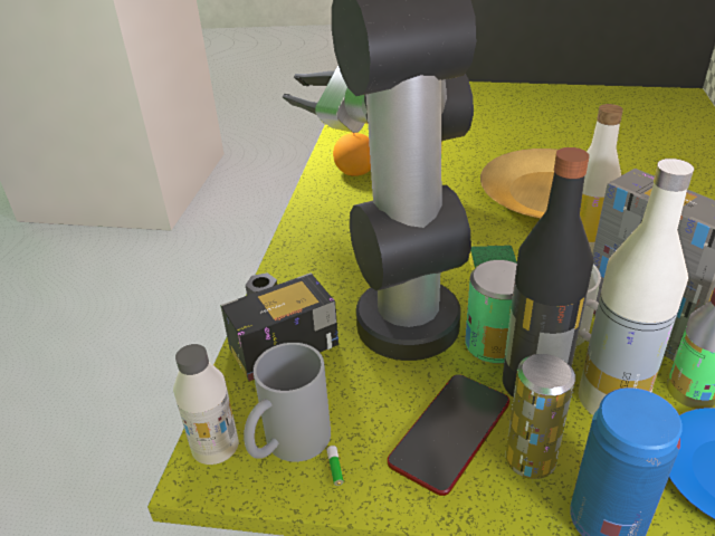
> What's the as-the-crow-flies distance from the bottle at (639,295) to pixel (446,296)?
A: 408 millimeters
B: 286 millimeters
B
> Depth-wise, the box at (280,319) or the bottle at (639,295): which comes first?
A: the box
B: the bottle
B
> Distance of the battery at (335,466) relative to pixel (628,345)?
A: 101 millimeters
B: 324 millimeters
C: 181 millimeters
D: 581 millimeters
B
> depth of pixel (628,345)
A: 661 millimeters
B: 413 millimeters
A
